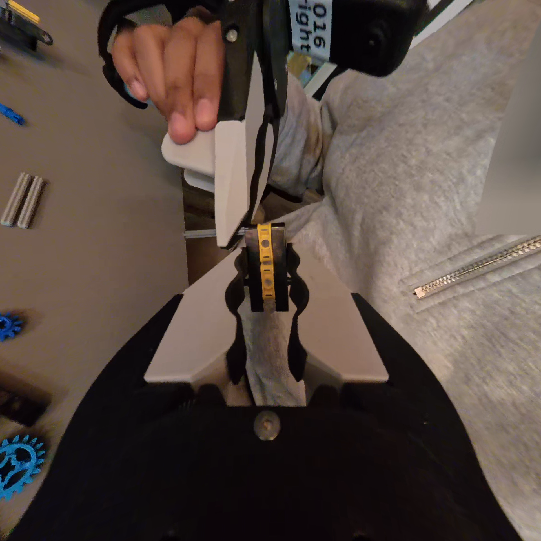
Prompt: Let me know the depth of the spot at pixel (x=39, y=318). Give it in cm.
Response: 12 cm

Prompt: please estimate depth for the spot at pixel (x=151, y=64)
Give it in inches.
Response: 5 in

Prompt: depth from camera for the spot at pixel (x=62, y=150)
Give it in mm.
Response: 168 mm

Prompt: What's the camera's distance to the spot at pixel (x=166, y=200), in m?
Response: 0.21 m

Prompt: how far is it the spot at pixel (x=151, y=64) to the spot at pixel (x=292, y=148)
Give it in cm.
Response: 18 cm

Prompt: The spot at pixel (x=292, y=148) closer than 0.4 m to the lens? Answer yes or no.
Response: yes

